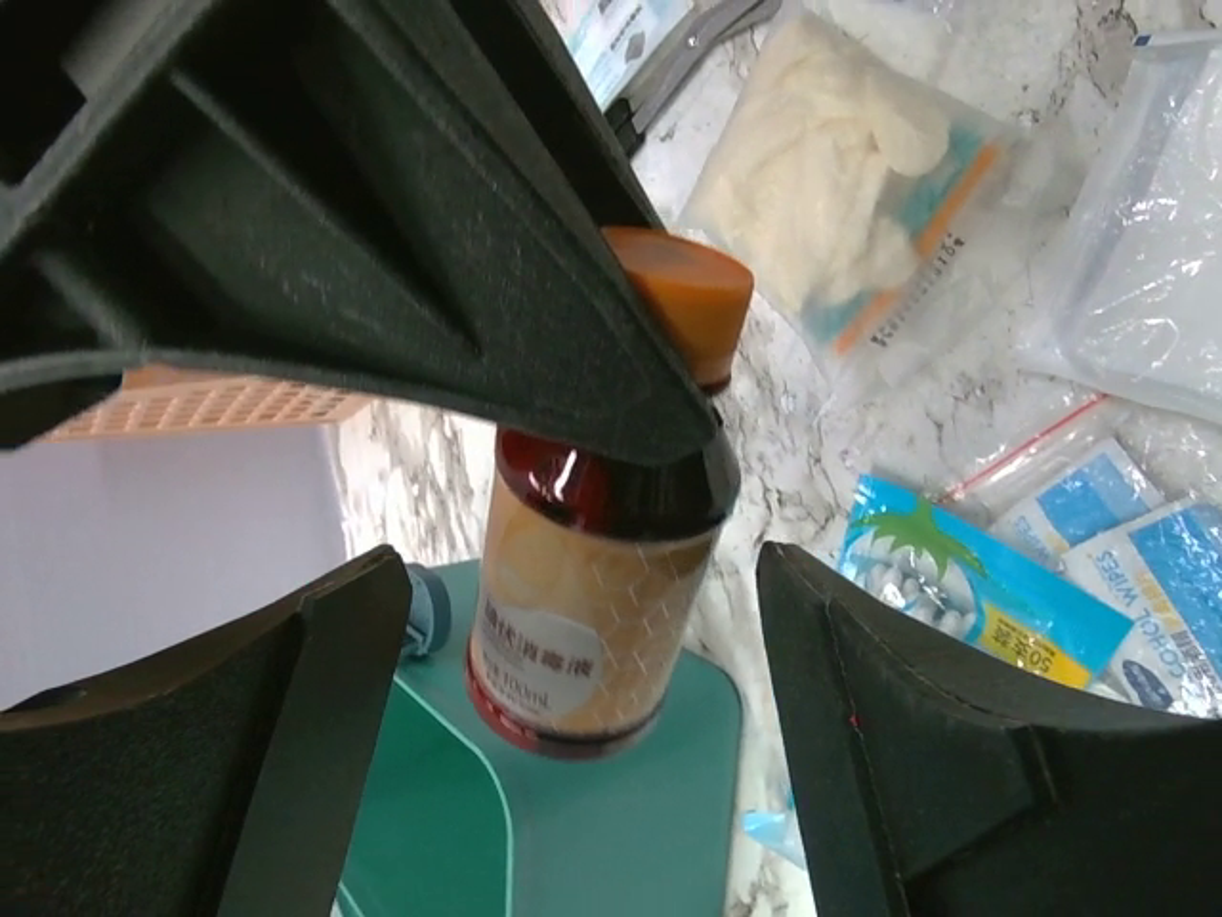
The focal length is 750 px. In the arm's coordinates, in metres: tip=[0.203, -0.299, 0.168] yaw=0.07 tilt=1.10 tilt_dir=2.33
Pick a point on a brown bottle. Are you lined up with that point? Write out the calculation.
Brown bottle: at (600, 543)
Where the gripper would land if lowered vertically: (581, 561)
Gap right in the image ≈ 0.025 m
Gap up in the image ≈ 0.009 m
Image right, in the arm's axes = (cos(yaw), sin(yaw)) = (cos(0.07), sin(0.07)) = (0.998, 0.070)
Image up, in the arm's axes = (-sin(yaw), cos(yaw)) = (-0.070, 0.998)
Move = gap right · image right + gap up · image up = 0.025 · (0.998, 0.070) + 0.009 · (-0.070, 0.998) = (0.024, 0.011) m
Target = tip + move = (0.203, -0.299) + (0.024, 0.011) = (0.227, -0.288) m
Distance to move = √(0.024² + 0.011²) = 0.026 m
Lined up (within 0.02 m)? 0.026 ≥ 0.02, so no
